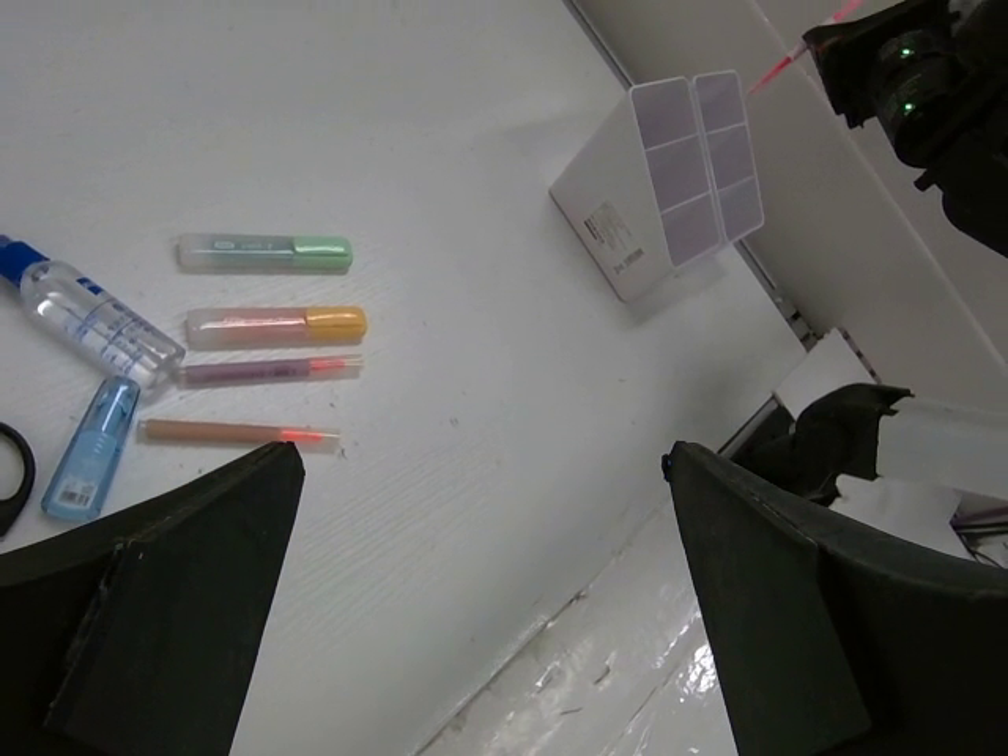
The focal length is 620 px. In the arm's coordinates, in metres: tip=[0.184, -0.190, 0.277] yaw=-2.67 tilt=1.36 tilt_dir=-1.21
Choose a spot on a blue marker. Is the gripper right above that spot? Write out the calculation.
Blue marker: pixel (82, 481)
Spot straight below the gripper: (284, 589)
Offset right in the picture ≈ -0.114 m
Offset up in the picture ≈ 0.047 m
Picture right, in the arm's axes = (cos(yaw), sin(yaw)) = (cos(-2.67), sin(-2.67)) = (-0.891, -0.454)
Picture up, in the arm's axes = (-sin(yaw), cos(yaw)) = (0.454, -0.891)
Move = offset right × picture right + offset up × picture up = -0.114 × (-0.891, -0.454) + 0.047 × (0.454, -0.891) = (0.123, 0.010) m
Goal = tip + move = (0.184, -0.190) + (0.123, 0.010) = (0.307, -0.180) m
Distance to move = √(0.123² + 0.010²) = 0.123 m
Lined up (within 0.02 m)? 0.123 ≥ 0.02, so no
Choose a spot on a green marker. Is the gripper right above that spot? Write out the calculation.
Green marker: pixel (205, 252)
Spot straight below the gripper: (284, 589)
Offset right in the picture ≈ -0.084 m
Offset up in the picture ≈ 0.208 m
Picture right, in the arm's axes = (cos(yaw), sin(yaw)) = (cos(-2.67), sin(-2.67)) = (-0.891, -0.454)
Picture up, in the arm's axes = (-sin(yaw), cos(yaw)) = (0.454, -0.891)
Move = offset right × picture right + offset up × picture up = -0.084 × (-0.891, -0.454) + 0.208 × (0.454, -0.891) = (0.169, -0.147) m
Goal = tip + move = (0.184, -0.190) + (0.169, -0.147) = (0.353, -0.337) m
Distance to move = √(0.169² + (-0.147)²) = 0.224 m
Lined up (within 0.02 m)? 0.224 ≥ 0.02, so no
